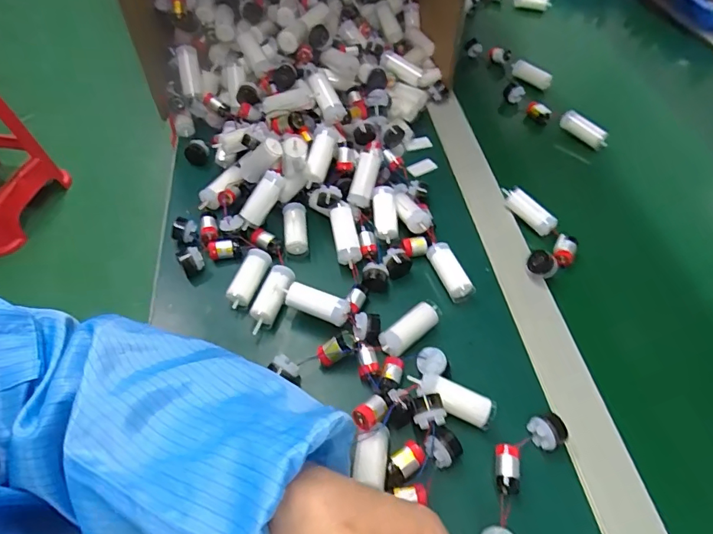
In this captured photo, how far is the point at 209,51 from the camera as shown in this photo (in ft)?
1.705

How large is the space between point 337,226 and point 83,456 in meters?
0.248

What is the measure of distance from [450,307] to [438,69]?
32.3cm

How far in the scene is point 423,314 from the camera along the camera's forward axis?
0.367 metres

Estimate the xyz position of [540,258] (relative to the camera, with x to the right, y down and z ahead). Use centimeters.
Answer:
(15.7, -0.7, 39.8)

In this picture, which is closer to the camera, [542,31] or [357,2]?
[357,2]

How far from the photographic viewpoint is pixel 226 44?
507 millimetres

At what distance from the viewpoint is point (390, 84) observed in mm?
507

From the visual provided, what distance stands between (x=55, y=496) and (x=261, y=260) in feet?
0.689

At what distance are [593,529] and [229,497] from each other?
233mm

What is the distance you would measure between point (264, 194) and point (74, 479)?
25.3 cm

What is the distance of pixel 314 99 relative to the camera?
43.1 centimetres

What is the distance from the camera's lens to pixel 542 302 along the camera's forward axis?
39.6 cm

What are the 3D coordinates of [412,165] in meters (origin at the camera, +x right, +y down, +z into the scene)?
(0.060, -0.109, 0.496)

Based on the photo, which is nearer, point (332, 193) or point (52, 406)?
point (52, 406)

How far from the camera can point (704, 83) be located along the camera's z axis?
800 mm

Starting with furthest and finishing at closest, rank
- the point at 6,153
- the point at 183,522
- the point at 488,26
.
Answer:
1. the point at 6,153
2. the point at 488,26
3. the point at 183,522

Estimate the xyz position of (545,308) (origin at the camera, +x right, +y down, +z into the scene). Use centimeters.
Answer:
(16.0, 3.5, 39.4)

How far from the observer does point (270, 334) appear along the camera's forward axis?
373 mm

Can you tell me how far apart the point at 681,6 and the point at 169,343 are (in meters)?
0.894

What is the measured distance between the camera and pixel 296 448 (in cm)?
20.9

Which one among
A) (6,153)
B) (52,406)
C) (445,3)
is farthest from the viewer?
(6,153)

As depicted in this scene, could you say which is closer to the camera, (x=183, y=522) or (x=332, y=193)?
(x=183, y=522)
